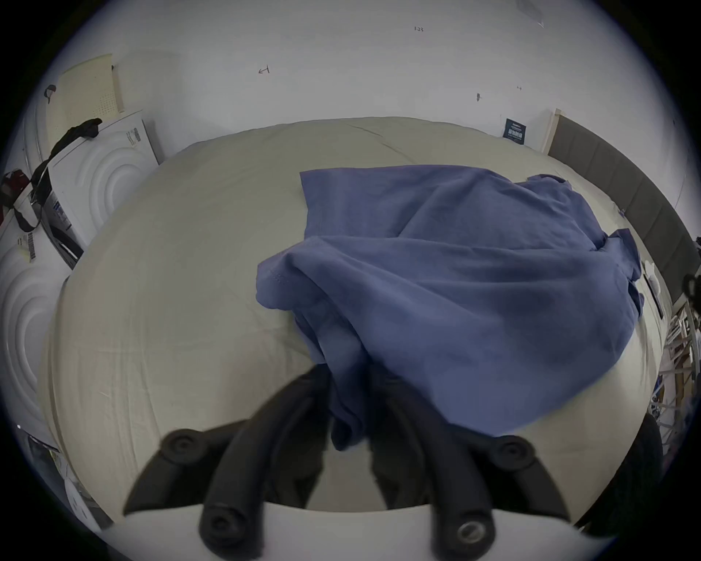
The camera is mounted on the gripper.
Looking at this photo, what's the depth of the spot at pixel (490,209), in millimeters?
201
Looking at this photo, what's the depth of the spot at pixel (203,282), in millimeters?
156
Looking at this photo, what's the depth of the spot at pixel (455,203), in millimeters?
203
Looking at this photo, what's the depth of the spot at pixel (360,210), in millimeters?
197
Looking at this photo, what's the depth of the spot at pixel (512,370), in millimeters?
102
